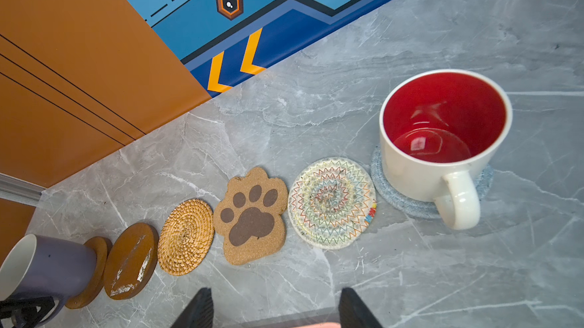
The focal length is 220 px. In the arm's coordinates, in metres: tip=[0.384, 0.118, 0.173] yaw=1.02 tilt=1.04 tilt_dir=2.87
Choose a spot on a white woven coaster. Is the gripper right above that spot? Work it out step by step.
White woven coaster: at (332, 203)
Going straight down, the gripper lands at: (345, 301)
Offset right in the picture ≈ 0.001 m
Offset up in the picture ≈ 0.094 m
Picture right, in the arm's axes = (cos(yaw), sin(yaw)) = (cos(1.02), sin(1.02)) = (0.523, 0.852)
Picture up, in the arm's axes = (-sin(yaw), cos(yaw)) = (-0.852, 0.523)
Move = offset right × picture right + offset up × picture up = 0.001 × (0.523, 0.852) + 0.094 × (-0.852, 0.523) = (-0.080, 0.050) m
Goal = tip + move = (0.384, 0.118) + (-0.080, 0.050) = (0.304, 0.168) m
Distance to move = √((-0.080)² + 0.050²) = 0.094 m
Lined up (within 0.02 m)? 0.094 ≥ 0.02, so no
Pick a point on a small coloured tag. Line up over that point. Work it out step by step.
Small coloured tag: at (370, 216)
Going straight down, the gripper lands at: (345, 301)
Offset right in the picture ≈ 0.039 m
Offset up in the picture ≈ 0.074 m
Picture right, in the arm's axes = (cos(yaw), sin(yaw)) = (cos(1.02), sin(1.02)) = (0.523, 0.852)
Picture up, in the arm's axes = (-sin(yaw), cos(yaw)) = (-0.852, 0.523)
Move = offset right × picture right + offset up × picture up = 0.039 × (0.523, 0.852) + 0.074 × (-0.852, 0.523) = (-0.043, 0.072) m
Goal = tip + move = (0.384, 0.118) + (-0.043, 0.072) = (0.341, 0.190) m
Distance to move = √((-0.043)² + 0.072²) = 0.084 m
Lined up already (within 0.02 m)? 0.084 ≥ 0.02, so no
